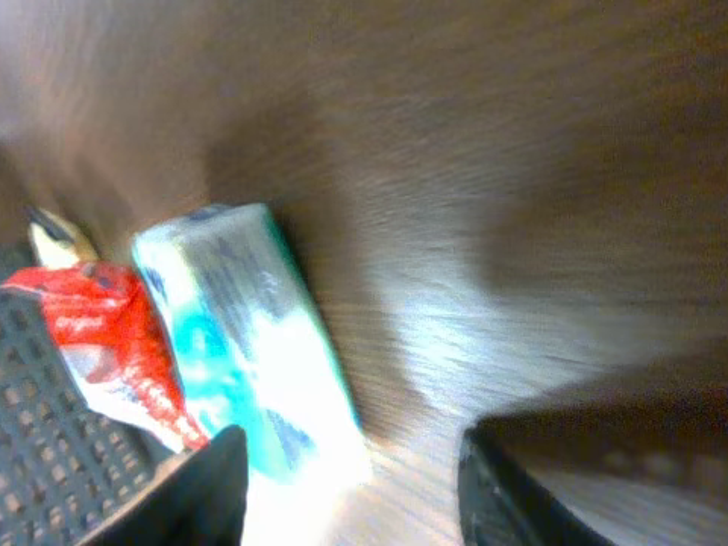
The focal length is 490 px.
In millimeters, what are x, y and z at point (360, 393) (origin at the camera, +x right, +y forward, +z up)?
(-1, 116, -28)

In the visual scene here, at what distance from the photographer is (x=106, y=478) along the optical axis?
1.844 ft

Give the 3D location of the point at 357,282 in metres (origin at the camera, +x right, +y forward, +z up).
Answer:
(-0.001, 0.098, -0.002)

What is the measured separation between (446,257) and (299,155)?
0.121ft

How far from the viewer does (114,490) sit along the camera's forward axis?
56.7 centimetres

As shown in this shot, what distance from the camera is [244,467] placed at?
9.2 cm

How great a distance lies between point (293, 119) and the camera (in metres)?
0.090

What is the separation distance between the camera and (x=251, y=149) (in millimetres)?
107

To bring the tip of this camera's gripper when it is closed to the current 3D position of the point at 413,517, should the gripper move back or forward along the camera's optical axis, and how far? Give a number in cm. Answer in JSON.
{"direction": "forward", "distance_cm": 3.0}

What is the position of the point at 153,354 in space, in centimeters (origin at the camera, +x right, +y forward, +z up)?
(-11.8, 27.3, -4.6)

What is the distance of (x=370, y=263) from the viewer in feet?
0.298

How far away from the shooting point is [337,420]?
11.3cm

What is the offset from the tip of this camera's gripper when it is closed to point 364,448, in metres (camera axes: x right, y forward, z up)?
(0.003, 0.034, -0.011)

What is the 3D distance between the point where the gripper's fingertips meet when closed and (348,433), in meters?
0.022

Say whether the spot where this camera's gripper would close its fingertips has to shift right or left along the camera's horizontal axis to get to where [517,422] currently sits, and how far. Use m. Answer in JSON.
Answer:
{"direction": "right", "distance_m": 0.027}

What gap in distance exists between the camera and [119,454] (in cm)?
56.9

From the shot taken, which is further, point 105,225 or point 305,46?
point 105,225

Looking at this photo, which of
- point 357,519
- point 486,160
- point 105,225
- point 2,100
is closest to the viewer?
point 486,160

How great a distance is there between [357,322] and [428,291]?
27 millimetres

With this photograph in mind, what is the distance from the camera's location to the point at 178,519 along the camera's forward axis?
0.199 ft

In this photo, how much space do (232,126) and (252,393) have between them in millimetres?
59

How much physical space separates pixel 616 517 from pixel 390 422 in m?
0.051

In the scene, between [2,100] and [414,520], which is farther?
[2,100]

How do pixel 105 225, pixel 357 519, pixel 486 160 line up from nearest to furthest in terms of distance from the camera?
pixel 486 160
pixel 357 519
pixel 105 225

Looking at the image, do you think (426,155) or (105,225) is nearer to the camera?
(426,155)

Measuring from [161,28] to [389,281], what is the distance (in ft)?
0.276

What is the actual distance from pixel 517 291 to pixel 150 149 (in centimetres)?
13.7
